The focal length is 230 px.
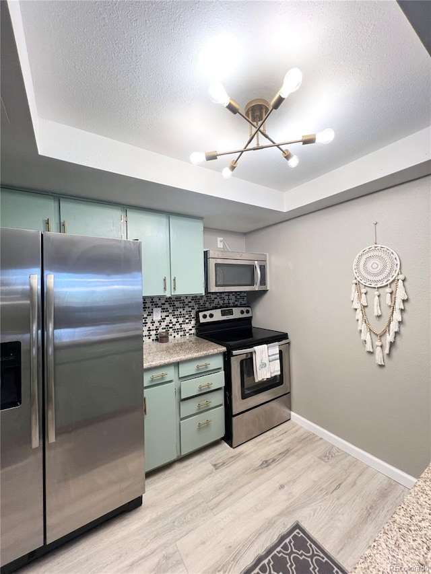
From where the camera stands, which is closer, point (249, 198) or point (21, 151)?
point (21, 151)

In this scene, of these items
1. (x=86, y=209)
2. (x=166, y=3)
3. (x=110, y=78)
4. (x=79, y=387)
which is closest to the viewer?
(x=166, y=3)

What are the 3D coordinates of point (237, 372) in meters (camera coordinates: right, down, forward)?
(0.20, 0.80, 2.14)

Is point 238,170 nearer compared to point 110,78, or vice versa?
point 110,78

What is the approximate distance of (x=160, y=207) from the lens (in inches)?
81.5

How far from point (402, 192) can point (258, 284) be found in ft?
4.91

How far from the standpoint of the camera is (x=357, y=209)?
1.97m

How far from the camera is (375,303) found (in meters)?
1.81

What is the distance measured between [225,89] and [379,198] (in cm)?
146

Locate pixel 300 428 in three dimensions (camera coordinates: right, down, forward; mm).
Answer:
(883, 1474, 2385)

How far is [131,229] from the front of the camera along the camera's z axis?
1.99m

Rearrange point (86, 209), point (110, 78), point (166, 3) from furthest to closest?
point (86, 209), point (110, 78), point (166, 3)

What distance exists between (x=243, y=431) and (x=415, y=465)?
128 centimetres

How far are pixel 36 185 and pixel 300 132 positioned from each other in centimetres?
178

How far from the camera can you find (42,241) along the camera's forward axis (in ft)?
4.05

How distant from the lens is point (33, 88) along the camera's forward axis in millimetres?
1072

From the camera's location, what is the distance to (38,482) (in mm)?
1213

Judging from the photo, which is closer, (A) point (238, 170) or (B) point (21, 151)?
(B) point (21, 151)

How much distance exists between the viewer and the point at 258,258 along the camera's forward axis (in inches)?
108

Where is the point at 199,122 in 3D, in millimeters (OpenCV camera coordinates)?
(-96, -955, 1331)

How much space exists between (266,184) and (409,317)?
1588 mm

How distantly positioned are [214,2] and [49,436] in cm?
205

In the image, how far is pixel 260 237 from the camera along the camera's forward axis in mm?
2965
